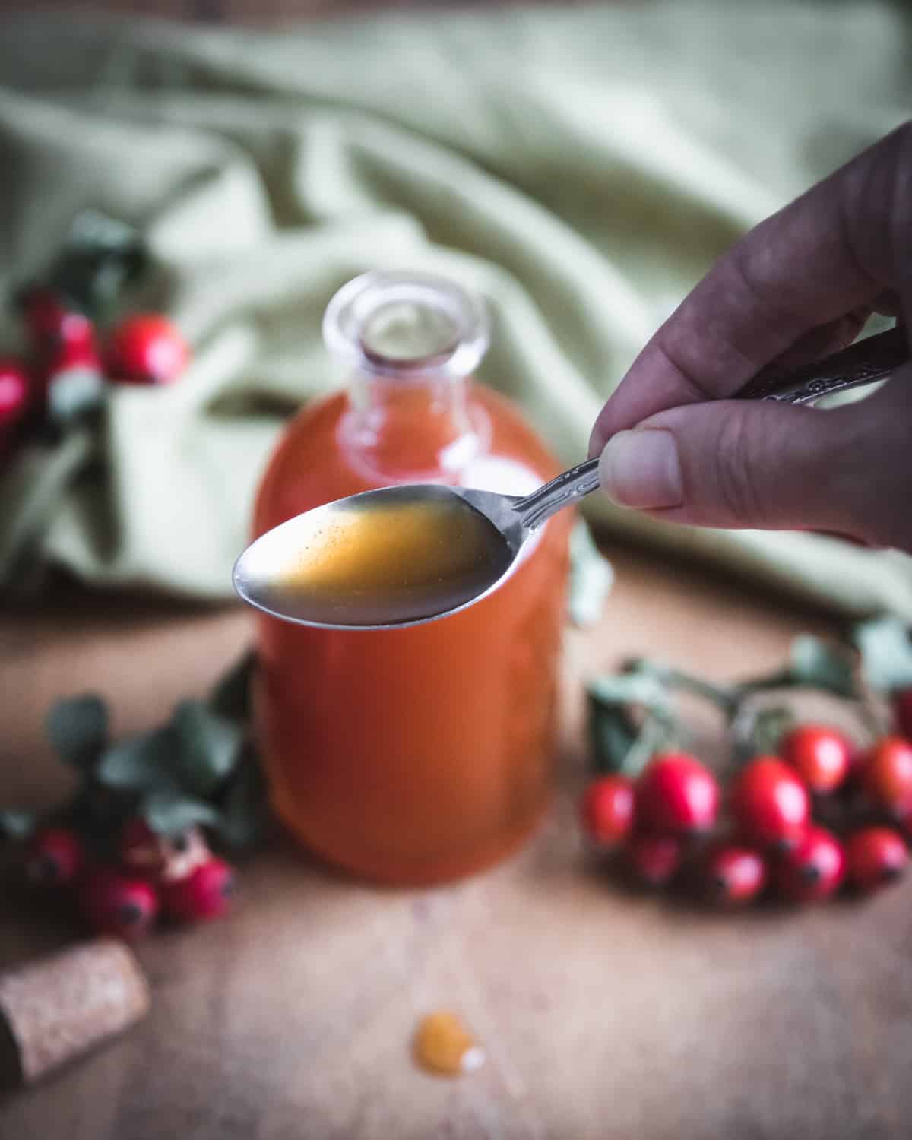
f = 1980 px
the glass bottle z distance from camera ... 15.9 inches
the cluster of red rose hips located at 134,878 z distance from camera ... 16.5 inches
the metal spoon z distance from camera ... 14.0 inches
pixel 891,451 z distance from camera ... 12.3 inches
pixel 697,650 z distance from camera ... 19.1 inches
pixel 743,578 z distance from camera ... 19.4 inches
